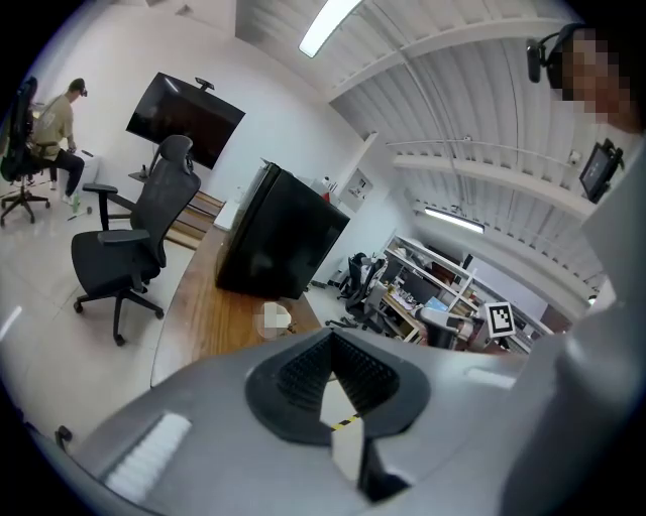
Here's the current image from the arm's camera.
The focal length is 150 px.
The scene depth at the surface at (393, 163) is 2.43m.
The image puts the surface at (399, 309) at a depth of 2.01m.
The camera is separated from the surface at (348, 263) by 2.88m.
Of the surface at (228, 182) and the surface at (347, 144), the one with the larger depth is the surface at (347, 144).
Between the surface at (383, 290) and the surface at (452, 234), the one that lies farther from the camera is the surface at (452, 234).
Taking depth into account, the surface at (383, 290) and the surface at (347, 144) are 2.26m apart.
